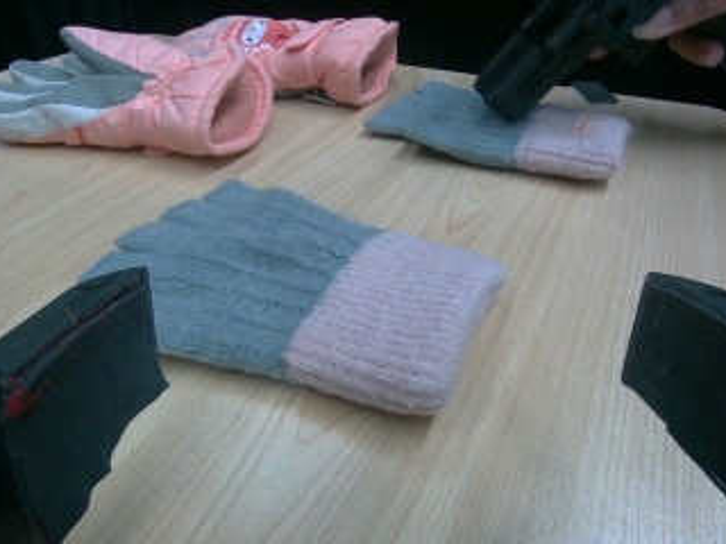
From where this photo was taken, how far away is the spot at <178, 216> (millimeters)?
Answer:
225 millimeters
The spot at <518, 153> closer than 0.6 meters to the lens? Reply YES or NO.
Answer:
YES
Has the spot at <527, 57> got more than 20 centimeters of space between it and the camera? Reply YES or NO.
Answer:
YES
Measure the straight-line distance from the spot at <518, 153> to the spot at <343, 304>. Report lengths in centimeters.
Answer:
16.2 centimeters
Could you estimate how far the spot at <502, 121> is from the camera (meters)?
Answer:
0.303 meters
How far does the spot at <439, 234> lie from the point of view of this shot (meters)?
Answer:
0.232 meters
